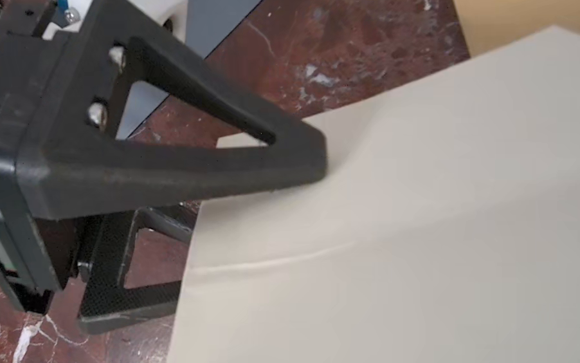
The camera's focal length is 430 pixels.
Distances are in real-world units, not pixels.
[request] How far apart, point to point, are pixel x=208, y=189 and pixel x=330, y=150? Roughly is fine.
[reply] 45 millimetres
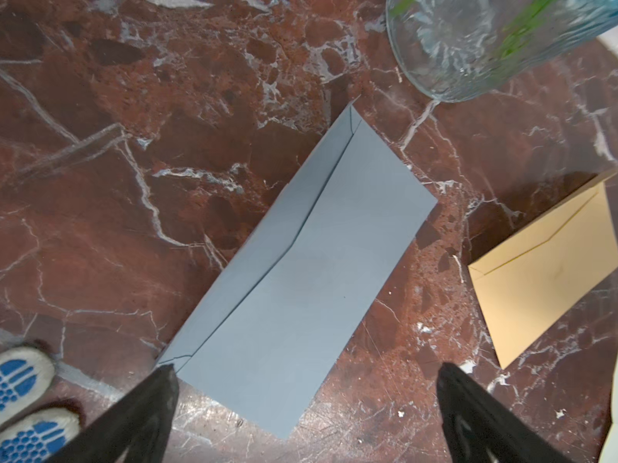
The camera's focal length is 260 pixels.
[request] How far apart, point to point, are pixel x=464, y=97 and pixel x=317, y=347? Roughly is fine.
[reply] 229 millimetres
